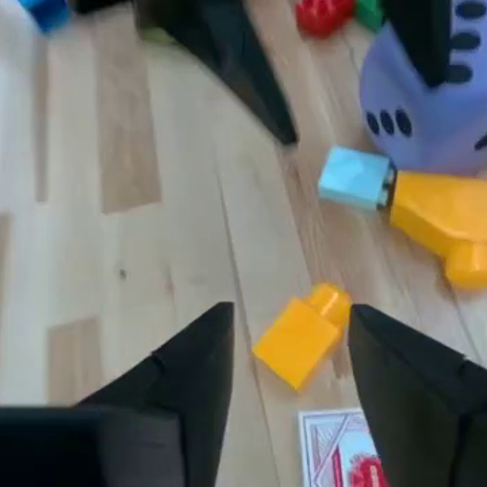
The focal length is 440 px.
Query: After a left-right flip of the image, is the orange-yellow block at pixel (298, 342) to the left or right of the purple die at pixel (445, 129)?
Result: right
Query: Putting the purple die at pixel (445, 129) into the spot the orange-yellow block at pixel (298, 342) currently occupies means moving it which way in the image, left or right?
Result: left
